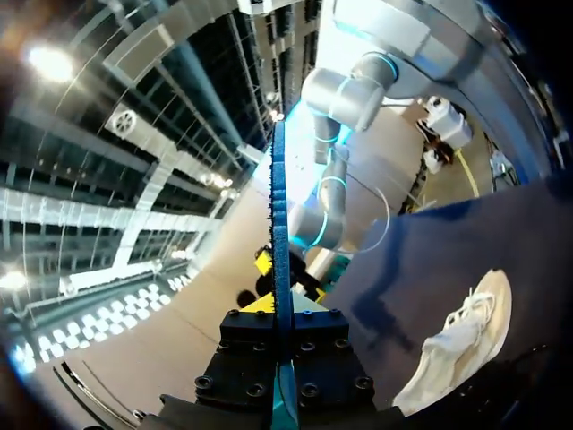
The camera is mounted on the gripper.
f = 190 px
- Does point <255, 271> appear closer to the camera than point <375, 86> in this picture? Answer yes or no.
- No
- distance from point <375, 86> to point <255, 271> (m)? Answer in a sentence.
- The actual distance between point <375, 86> and point <255, 271> is close to 2.49 meters.
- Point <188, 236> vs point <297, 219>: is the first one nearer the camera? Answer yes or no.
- No
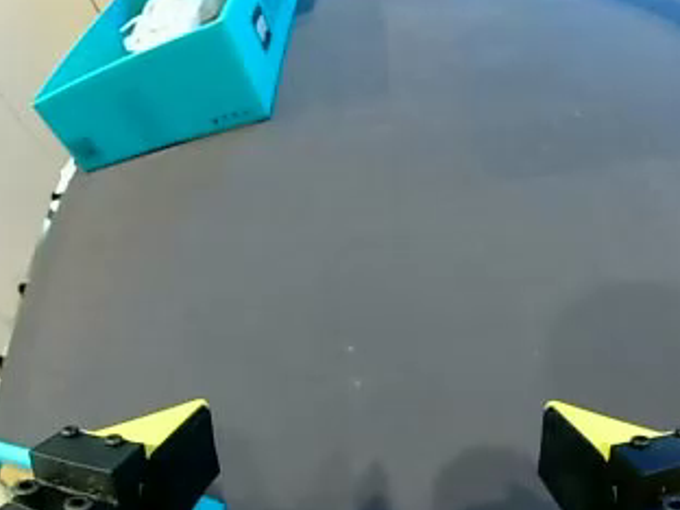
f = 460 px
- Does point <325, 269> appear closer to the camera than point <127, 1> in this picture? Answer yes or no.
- Yes
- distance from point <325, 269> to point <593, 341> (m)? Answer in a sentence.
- The actual distance between point <325, 269> and point <593, 341> is close to 0.22 meters.
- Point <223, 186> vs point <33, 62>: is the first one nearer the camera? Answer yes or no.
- Yes
